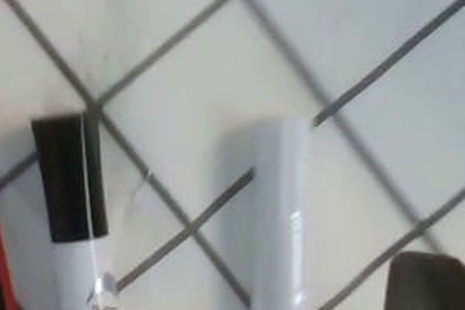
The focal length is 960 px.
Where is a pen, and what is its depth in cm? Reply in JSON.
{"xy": [67, 141], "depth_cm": 22.5}
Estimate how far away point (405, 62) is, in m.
0.24
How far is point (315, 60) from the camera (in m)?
0.24
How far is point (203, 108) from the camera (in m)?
0.24
